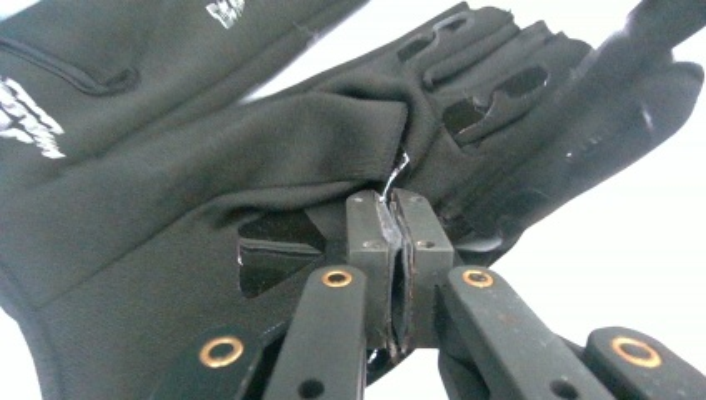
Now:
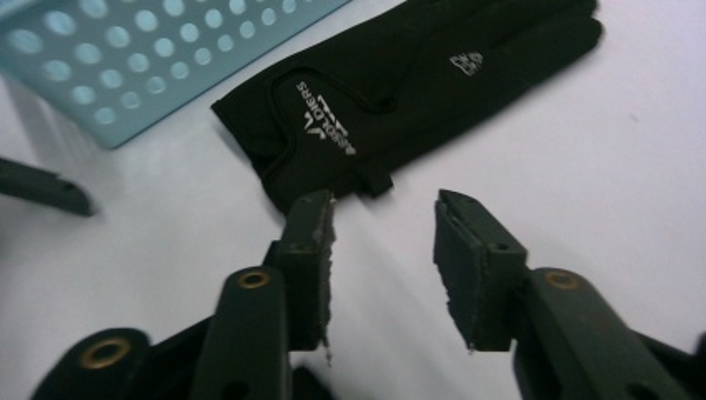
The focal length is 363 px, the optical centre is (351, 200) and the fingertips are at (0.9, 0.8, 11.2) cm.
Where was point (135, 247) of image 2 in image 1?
out of view
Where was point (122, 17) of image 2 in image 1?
out of view
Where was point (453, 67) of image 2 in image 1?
[210, 19]
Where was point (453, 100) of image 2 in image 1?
[208, 65]
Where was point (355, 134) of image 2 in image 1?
[69, 128]
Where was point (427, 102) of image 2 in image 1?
[173, 71]
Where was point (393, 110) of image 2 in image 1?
[131, 87]
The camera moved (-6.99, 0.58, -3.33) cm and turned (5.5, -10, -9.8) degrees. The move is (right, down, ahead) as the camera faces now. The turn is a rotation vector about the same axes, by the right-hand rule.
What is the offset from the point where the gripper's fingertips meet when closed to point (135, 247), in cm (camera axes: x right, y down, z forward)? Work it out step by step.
In image 1: out of view, so can't triangulate
Depth by eye: about 17.4 cm
Right of the camera: about -10.5 cm
Down from the camera: about 2.3 cm
Offset = (right, down, depth) - fingertips = (-10.5, 2.3, 17.4) - (0.9, 0.8, 11.2) = (-11.4, 1.5, 6.2) cm
Between the fingers? no
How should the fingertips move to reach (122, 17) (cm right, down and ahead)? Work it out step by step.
In image 1: out of view, so can't triangulate
Depth by eye: about 16.2 cm
Right of the camera: about -10.4 cm
Down from the camera: about -8.3 cm
Offset = (right, down, depth) - fingertips = (-10.4, -8.3, 16.2) - (0.9, 0.8, 11.2) = (-11.3, -9.1, 5.0) cm
Between the fingers? no
